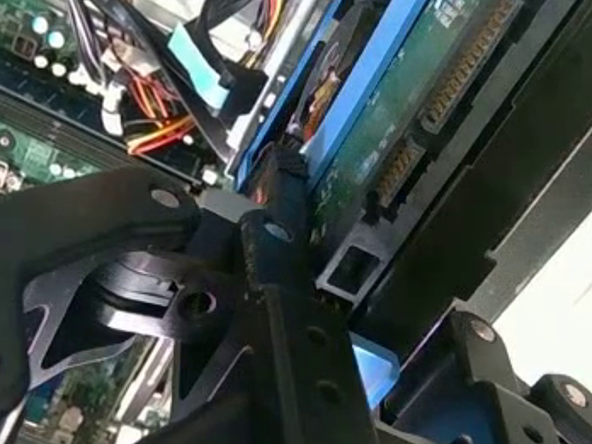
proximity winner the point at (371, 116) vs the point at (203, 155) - The point at (371, 116).
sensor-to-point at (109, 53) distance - 29.6cm.
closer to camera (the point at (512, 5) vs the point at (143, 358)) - The point at (512, 5).
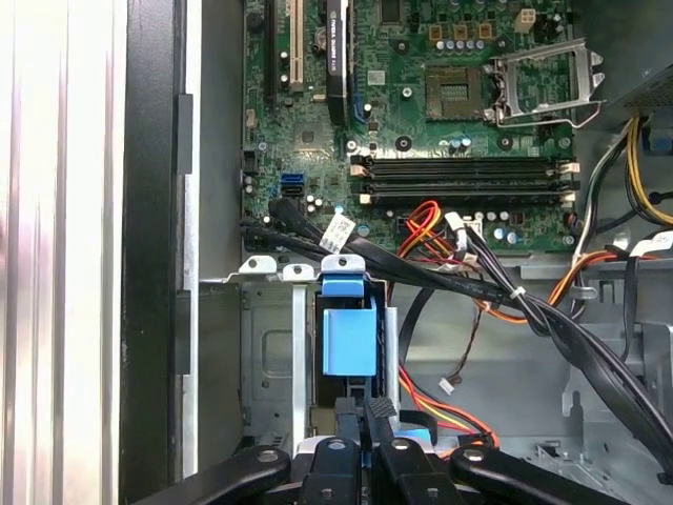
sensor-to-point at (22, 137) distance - 34.0cm.
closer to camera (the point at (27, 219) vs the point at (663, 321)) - The point at (663, 321).
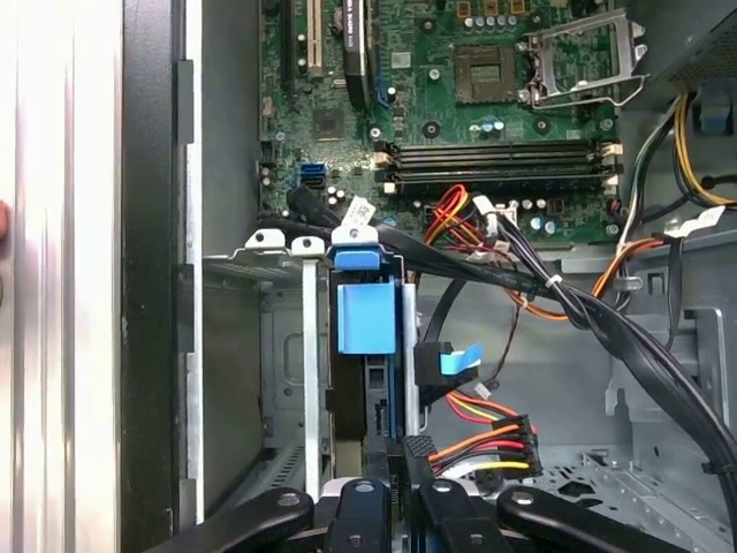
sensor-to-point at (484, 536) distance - 8.7cm.
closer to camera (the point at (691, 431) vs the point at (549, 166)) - The point at (691, 431).
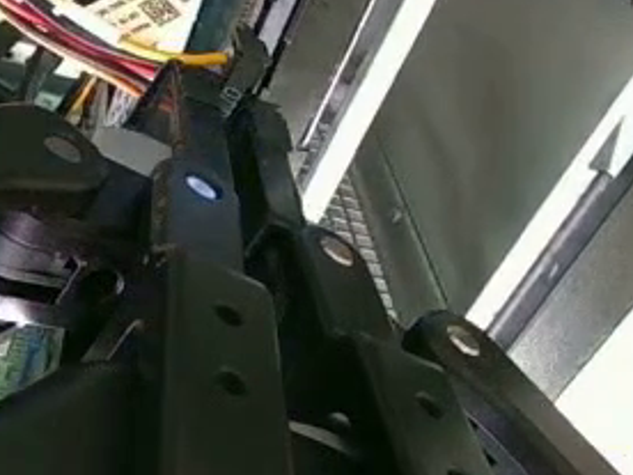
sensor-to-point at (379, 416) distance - 9.5cm.
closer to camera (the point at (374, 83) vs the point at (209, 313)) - The point at (209, 313).
